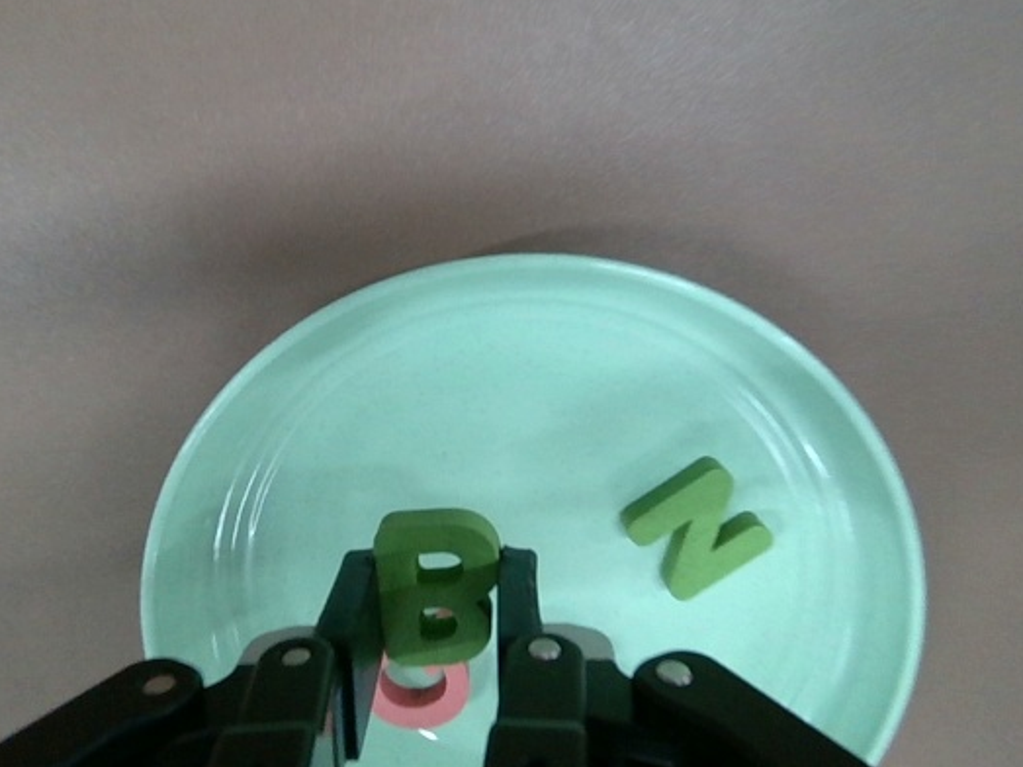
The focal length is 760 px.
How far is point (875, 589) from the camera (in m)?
0.194
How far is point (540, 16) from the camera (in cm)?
18.2
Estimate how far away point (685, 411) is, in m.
0.198
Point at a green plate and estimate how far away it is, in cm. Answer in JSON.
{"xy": [525, 390], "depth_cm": 19.9}
